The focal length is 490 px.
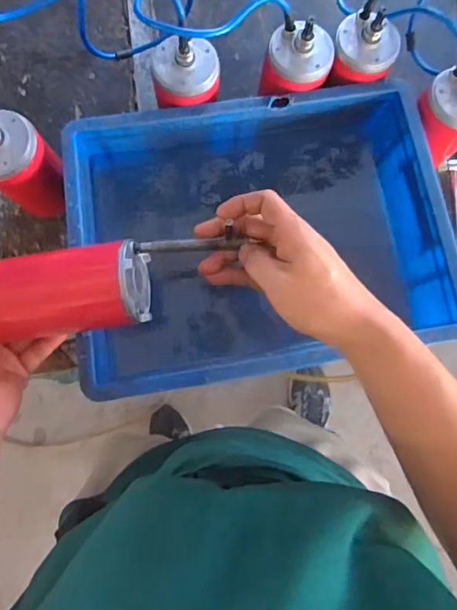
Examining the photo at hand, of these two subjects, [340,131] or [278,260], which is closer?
[278,260]

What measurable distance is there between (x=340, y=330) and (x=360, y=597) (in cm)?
16.7

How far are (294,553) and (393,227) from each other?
440 millimetres

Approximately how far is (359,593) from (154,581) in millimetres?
114

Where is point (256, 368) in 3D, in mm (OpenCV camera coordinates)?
(27, 57, 501)

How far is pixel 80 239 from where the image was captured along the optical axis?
1.655ft

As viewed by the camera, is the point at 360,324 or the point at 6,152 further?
the point at 6,152

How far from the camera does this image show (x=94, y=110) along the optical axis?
66.4 centimetres

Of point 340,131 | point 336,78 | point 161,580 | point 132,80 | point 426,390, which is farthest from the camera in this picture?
point 132,80

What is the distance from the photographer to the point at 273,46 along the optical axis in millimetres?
506

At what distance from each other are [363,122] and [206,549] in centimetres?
49.8

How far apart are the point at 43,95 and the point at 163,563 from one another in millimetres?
607

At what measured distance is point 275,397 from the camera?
53.88 inches

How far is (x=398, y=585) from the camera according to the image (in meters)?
0.313

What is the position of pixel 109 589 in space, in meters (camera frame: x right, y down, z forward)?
(-0.067, 0.154, 0.307)

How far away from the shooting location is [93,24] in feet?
2.196

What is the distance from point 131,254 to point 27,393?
1071 mm

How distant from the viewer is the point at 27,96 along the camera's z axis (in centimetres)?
65.7

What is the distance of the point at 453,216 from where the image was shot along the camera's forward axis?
0.664 meters

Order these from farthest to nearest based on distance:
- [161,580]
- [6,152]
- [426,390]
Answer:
1. [6,152]
2. [426,390]
3. [161,580]

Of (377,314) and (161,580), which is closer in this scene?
(161,580)

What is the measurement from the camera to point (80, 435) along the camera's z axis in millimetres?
1350

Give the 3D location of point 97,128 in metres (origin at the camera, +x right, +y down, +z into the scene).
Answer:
(-0.145, -0.197, 0.519)
